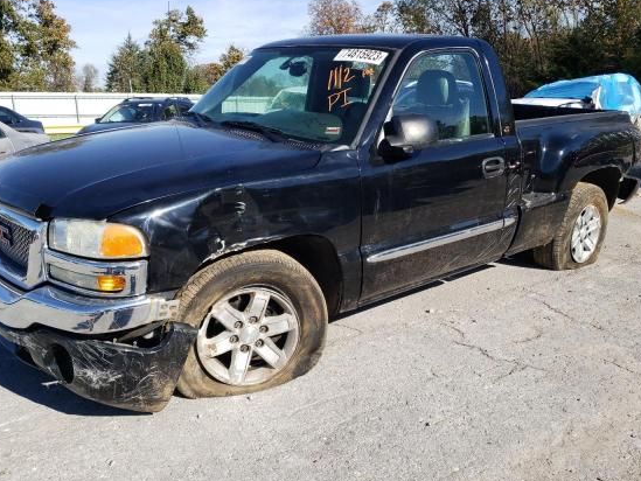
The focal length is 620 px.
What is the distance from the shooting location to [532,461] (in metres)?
2.79

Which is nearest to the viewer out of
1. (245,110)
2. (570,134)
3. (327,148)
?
(327,148)

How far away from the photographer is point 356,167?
3401mm

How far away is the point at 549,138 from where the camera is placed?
4724mm

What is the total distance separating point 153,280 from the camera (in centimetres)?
275

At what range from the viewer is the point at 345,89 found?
3.69m

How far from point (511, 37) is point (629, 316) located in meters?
30.2

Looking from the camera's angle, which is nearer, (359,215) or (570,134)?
(359,215)

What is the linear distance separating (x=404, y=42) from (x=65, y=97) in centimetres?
3092

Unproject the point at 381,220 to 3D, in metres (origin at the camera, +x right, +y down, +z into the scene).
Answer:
(0.35, -0.12, 3.57)

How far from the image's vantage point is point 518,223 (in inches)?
181

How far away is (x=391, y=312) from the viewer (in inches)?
177

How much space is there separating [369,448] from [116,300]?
1.33 metres

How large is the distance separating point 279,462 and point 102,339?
961 mm

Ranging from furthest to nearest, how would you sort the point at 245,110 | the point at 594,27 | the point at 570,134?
the point at 594,27 → the point at 570,134 → the point at 245,110

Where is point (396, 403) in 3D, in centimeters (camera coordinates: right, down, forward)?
(40, 86, 327)

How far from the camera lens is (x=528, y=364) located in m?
3.73

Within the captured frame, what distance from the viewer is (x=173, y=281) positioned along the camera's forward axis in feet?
9.21

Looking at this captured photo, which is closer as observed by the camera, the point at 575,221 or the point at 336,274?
the point at 336,274

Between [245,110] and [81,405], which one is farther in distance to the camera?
[245,110]

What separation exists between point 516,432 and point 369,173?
1.53 metres

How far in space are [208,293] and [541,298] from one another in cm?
296

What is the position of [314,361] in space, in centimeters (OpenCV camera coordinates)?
(-3, 68, 351)
